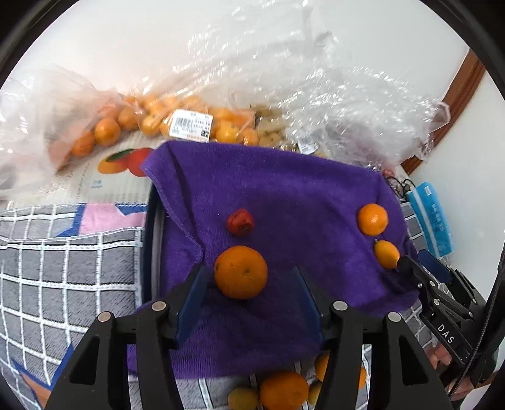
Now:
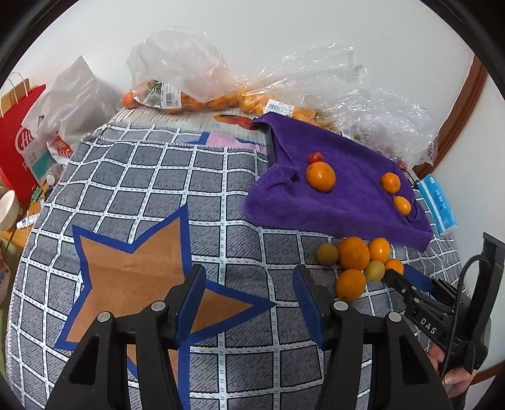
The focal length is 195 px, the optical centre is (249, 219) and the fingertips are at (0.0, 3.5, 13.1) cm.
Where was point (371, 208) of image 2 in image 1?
[337, 280]
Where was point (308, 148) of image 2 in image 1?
[235, 189]
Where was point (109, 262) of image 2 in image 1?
out of view
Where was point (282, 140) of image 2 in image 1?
[180, 199]
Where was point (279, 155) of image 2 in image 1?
[173, 230]
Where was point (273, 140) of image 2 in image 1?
[161, 206]
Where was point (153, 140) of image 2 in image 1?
[32, 237]
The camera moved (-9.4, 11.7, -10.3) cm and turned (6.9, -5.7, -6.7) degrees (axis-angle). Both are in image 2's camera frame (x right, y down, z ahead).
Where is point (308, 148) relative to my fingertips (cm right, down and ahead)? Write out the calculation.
Same point in image 1: (235, 189)
Lens distortion: too large to triangulate
Estimated depth ≈ 31.3 cm
Right of the camera ≈ 10.3 cm
Down from the camera ≈ -12.3 cm
From the fingertips = (right, down, depth) - fingertips = (10.3, -12.3, 31.3) - (0.0, 3.5, 13.1) = (10.3, -15.8, 18.2) cm
Between the fingers? no
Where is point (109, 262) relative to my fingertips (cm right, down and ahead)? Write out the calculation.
Same point in image 1: out of view, so can't triangulate
Estimated depth ≈ 13.2 cm
Right of the camera ≈ -12.0 cm
Down from the camera ≈ 3.8 cm
From the fingertips = (right, down, depth) - fingertips = (-12.0, 3.8, 13.2) - (0.0, 3.5, 13.1) = (-12.0, 0.3, 0.1) cm
Between the fingers? no
